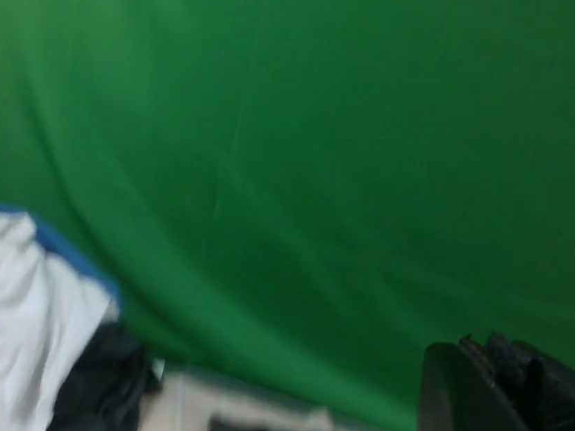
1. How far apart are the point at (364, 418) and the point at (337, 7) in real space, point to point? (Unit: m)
Just about 0.427 meters.
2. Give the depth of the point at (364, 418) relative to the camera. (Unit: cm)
The point at (364, 418) sits about 69.2 centimeters away.
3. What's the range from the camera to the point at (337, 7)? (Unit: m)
Looks like 0.580 meters.
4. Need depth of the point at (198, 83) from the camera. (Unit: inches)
Looks like 23.5 inches.
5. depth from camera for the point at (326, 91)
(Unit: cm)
I'd estimate 60.3 centimeters.
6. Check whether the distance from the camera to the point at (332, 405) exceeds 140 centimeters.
No
